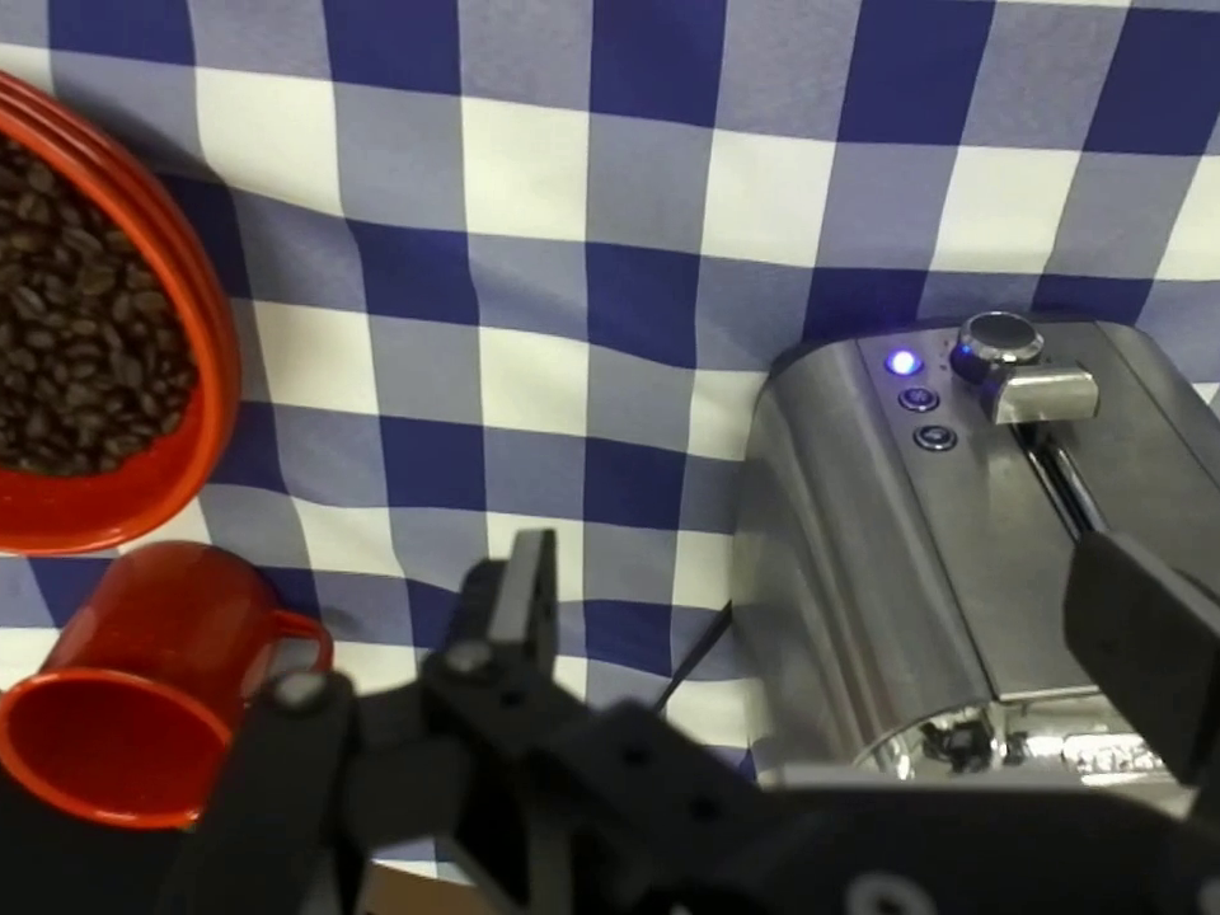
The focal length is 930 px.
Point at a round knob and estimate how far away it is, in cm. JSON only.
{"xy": [1002, 341], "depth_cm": 28.5}
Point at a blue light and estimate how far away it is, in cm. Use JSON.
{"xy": [900, 364], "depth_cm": 30.1}
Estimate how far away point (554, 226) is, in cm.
31.5
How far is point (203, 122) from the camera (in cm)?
29.2
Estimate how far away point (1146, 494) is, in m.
0.252
